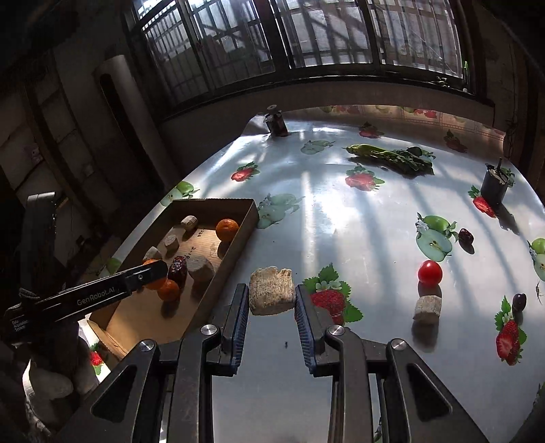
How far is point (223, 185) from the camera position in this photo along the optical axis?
0.467 meters

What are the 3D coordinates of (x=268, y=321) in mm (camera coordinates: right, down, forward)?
(-1, 96, 221)

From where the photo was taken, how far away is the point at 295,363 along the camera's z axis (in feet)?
0.592

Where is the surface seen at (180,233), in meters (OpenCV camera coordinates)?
(-0.171, -0.003, 0.376)

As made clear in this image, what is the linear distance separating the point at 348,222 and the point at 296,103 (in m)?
1.153

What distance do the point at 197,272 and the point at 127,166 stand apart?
1921 millimetres

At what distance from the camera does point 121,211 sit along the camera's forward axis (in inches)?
53.78

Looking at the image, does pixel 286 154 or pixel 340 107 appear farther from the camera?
pixel 340 107

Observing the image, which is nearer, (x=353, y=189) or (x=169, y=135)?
(x=353, y=189)

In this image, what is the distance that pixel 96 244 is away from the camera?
4.315 ft

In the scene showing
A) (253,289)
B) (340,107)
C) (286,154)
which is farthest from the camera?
(340,107)

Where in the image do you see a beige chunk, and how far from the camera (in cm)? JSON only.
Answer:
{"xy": [271, 290], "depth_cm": 11.5}

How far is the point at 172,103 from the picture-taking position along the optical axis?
166.9 centimetres

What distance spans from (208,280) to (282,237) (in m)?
0.122

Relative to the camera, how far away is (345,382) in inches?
1.99

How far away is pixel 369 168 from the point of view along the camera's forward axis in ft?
1.224

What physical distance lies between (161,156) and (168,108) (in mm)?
545

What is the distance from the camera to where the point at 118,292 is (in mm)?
127
